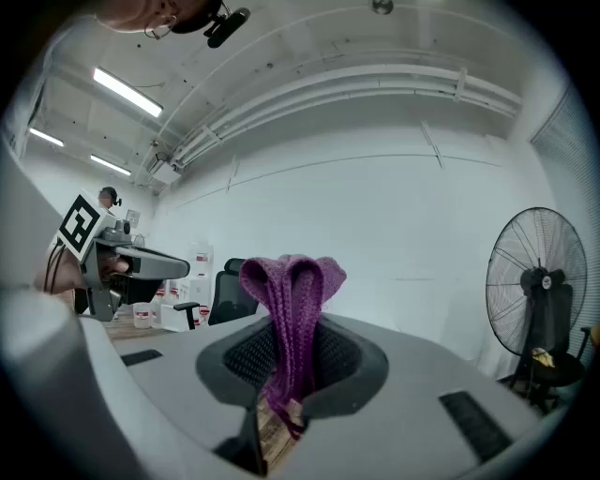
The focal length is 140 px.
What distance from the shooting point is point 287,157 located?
60.50 inches

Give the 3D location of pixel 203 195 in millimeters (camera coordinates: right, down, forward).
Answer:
(-1640, -767, 2113)

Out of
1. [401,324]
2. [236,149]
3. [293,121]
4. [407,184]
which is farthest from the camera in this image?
[236,149]

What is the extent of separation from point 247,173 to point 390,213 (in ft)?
5.663

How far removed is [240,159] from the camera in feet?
6.229

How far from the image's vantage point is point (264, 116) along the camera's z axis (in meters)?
1.347

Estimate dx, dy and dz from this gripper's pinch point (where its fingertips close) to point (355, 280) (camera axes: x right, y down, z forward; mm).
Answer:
(432, 254, 898)

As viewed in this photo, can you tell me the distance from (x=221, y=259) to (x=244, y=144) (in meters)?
1.827

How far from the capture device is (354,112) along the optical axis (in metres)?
1.349

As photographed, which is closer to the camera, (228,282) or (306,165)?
(228,282)

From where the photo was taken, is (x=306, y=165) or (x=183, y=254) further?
(x=183, y=254)

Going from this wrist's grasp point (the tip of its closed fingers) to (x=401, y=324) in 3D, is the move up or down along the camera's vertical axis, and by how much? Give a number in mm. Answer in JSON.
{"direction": "down", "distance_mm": 558}

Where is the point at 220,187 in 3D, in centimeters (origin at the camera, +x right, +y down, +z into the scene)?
(-120.1, -81.2, 193.6)

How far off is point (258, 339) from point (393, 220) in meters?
1.197

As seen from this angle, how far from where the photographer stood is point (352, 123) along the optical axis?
1316 millimetres

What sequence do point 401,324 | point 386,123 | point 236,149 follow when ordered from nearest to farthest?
point 401,324 → point 386,123 → point 236,149

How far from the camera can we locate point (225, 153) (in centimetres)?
215.9

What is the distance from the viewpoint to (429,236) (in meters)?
0.842

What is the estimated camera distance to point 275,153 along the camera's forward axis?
5.364 ft

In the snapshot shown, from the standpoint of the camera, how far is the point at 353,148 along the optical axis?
123.8cm

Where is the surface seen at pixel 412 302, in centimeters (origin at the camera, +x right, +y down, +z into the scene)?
(80.5, 44.6, 80.8)

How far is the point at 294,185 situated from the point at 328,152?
0.508 metres

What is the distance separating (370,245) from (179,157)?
3.269m

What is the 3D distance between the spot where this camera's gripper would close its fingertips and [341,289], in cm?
103.4

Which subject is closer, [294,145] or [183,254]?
[294,145]

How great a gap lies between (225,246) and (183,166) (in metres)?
2.040

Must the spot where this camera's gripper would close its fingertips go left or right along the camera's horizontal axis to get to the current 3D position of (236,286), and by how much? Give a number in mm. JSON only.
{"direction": "left", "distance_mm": 587}
